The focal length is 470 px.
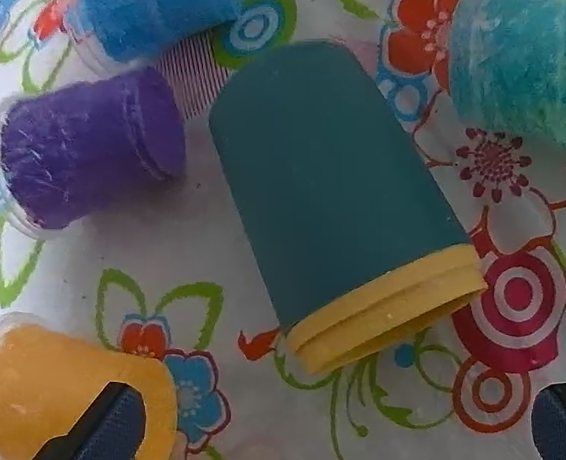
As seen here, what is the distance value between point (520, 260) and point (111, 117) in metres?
0.173

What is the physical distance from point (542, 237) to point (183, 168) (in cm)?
16.6

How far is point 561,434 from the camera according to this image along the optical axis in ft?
0.279

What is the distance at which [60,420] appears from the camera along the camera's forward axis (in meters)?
0.154

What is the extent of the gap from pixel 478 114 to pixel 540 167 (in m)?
0.040

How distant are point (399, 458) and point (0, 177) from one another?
0.679 ft

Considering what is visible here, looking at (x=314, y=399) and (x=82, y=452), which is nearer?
(x=82, y=452)

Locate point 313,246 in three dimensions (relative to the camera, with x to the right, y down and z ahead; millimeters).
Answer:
(9, 5, 134)

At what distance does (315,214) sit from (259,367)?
0.274 feet

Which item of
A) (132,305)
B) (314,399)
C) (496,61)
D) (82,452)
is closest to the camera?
(82,452)

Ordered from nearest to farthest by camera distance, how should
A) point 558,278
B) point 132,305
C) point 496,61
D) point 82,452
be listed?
point 82,452, point 496,61, point 558,278, point 132,305

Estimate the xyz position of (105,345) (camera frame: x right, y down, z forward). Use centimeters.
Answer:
(-9.2, 5.8, 22.2)

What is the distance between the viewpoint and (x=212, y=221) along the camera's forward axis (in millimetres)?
214

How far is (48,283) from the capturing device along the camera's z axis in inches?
9.77

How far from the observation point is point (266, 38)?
0.748ft

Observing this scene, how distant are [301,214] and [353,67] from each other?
0.195 feet

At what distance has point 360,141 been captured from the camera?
140 millimetres

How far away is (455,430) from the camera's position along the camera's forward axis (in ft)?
0.508

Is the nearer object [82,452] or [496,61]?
[82,452]

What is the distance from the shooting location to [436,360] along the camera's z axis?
16.4 cm

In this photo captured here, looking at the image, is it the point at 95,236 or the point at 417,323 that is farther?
the point at 95,236

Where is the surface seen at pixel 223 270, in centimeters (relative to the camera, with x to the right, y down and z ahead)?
(-2.6, 1.8, 20.6)

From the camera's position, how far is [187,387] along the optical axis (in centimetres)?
20.0
